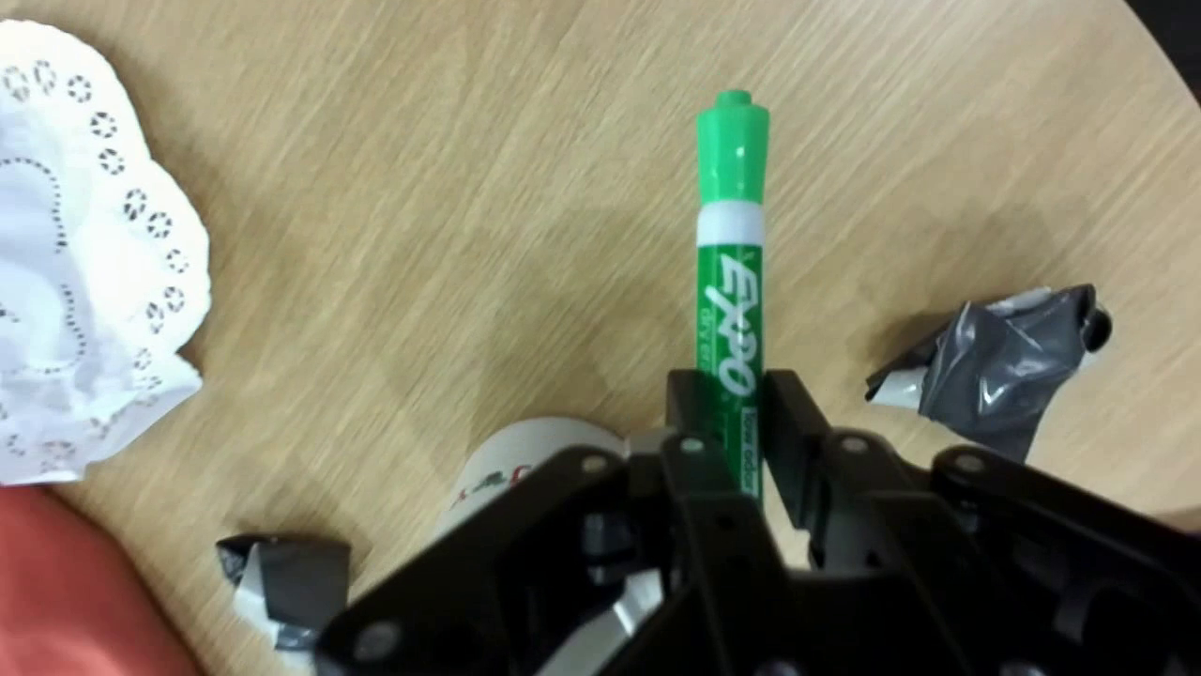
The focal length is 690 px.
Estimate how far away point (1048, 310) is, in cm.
27.7
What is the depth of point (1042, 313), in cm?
27.8
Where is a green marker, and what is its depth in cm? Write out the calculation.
Pixel: (732, 125)
Edge pixels: (698, 294), (762, 294)
Apparent size = 762 - 698 = 64 px
Real size ≈ 1.5 cm
Distance from the camera = focal length * real size / apparent size = 690 * 1.5 / 64 = 16.2 cm
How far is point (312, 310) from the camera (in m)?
0.310
